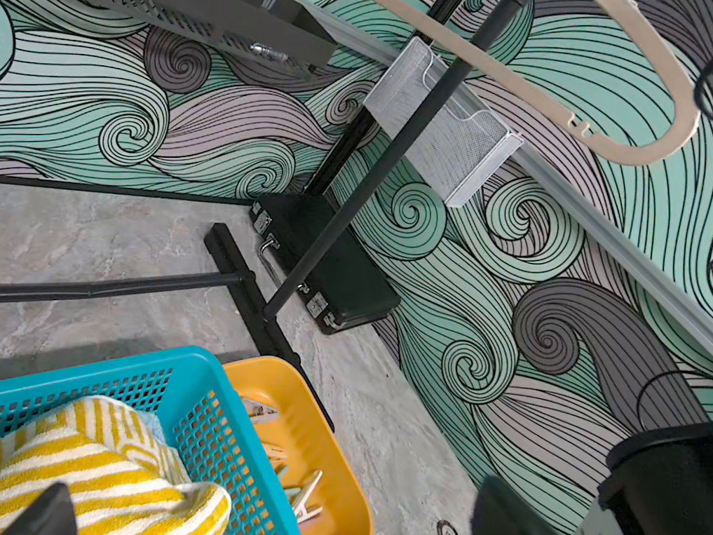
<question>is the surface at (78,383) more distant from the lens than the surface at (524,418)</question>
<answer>no</answer>
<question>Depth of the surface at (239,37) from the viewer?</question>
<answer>Somewhere near 54.6 centimeters.</answer>
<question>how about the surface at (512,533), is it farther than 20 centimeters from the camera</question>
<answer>no</answer>
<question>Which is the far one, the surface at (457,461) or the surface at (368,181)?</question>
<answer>I'd go with the surface at (457,461).</answer>
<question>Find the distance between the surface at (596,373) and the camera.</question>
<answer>Its depth is about 83.1 centimeters.</answer>
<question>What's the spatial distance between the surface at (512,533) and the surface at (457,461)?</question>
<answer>My estimate is 85.4 centimeters.</answer>
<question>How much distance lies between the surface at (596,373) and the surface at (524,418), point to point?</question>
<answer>It's about 14.1 centimeters.</answer>
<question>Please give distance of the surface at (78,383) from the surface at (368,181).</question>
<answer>The distance is about 38.8 centimeters.</answer>
